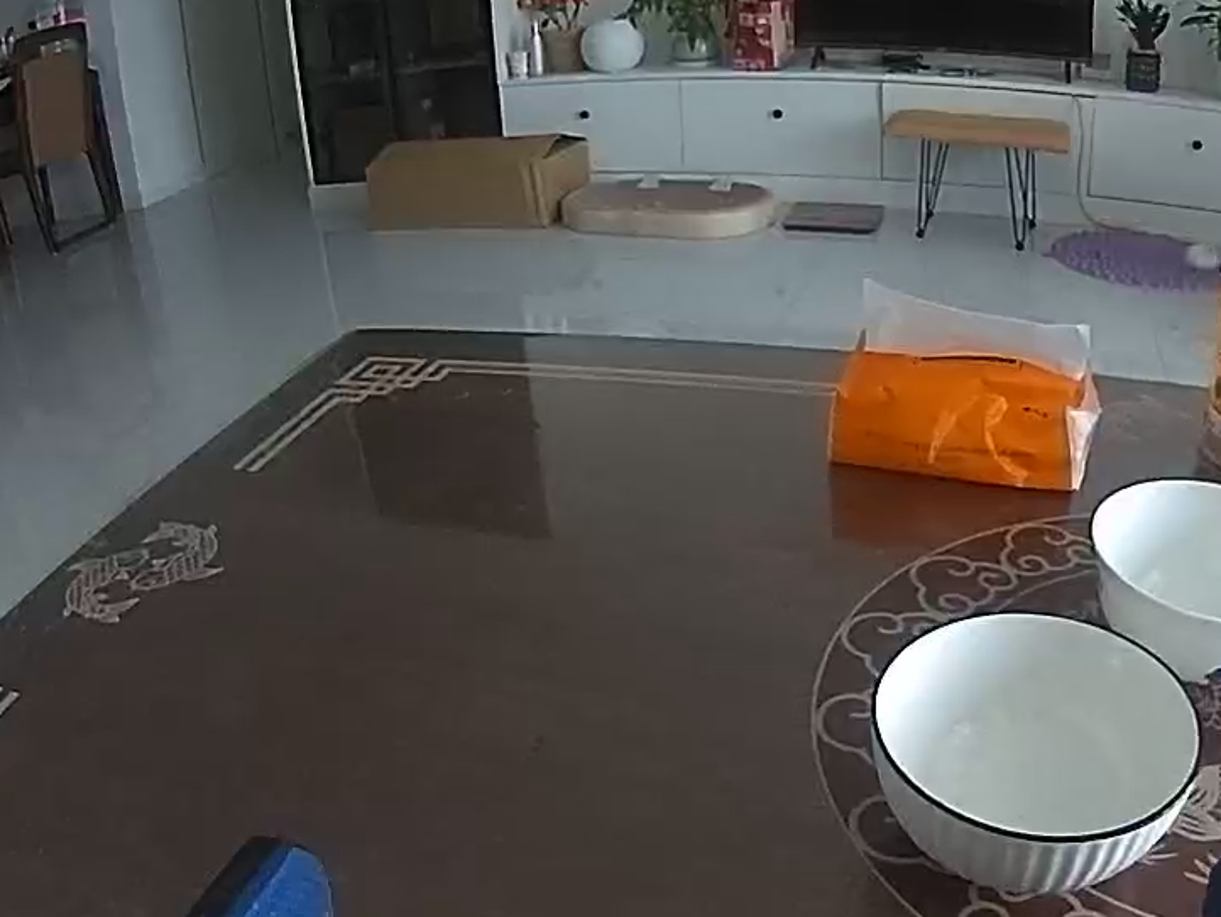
### Moving the orange soft packet near (963, 417) which way, right or left, would make it more off-centre in the picture?
Right

### Would pulling the orange soft packet near (963, 417) to the left bring it closer to the centre of the photo?
Yes

